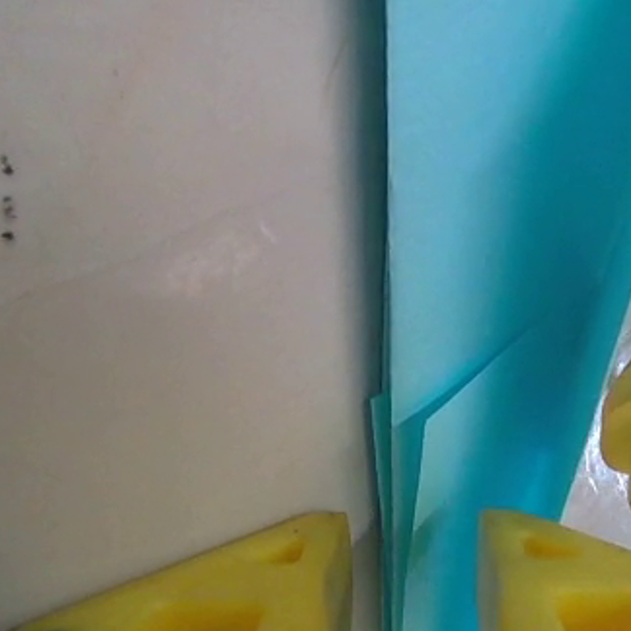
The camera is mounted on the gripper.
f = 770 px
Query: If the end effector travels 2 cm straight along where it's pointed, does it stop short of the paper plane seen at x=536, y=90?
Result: yes
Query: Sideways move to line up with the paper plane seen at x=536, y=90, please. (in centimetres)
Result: 1.6 cm right, roughly.
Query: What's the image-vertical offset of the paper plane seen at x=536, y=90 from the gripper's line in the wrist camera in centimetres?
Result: Approximately 4.9 cm up.
